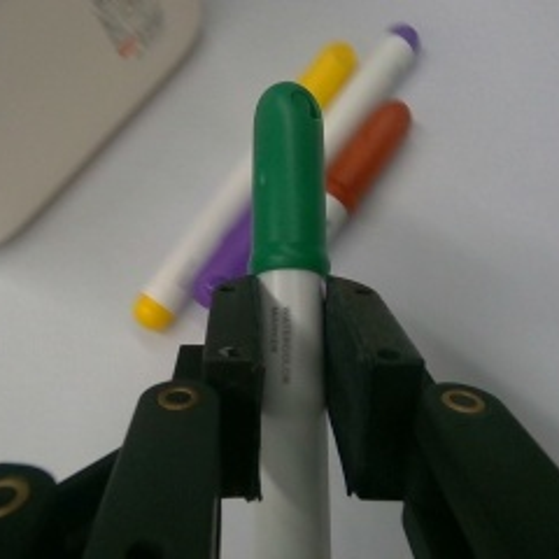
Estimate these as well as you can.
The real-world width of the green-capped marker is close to 1.7 cm.
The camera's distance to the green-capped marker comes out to 10.6 cm.
